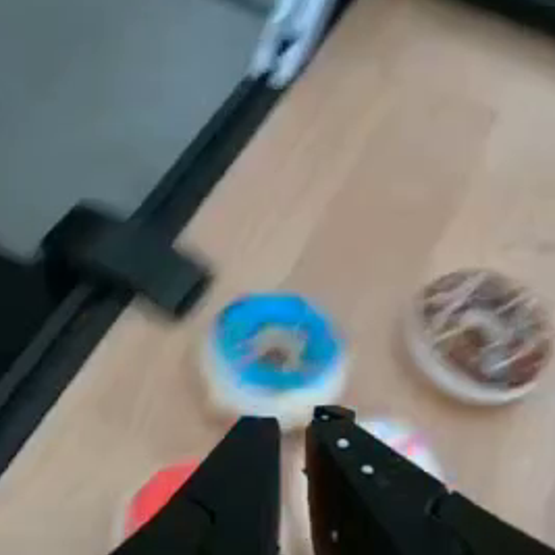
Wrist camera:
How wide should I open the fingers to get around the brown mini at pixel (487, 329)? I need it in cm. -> 4.6cm.
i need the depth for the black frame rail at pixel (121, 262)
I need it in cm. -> 22.3cm.
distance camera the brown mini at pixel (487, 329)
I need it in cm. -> 22.0cm.
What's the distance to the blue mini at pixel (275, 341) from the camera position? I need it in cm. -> 20.4cm.
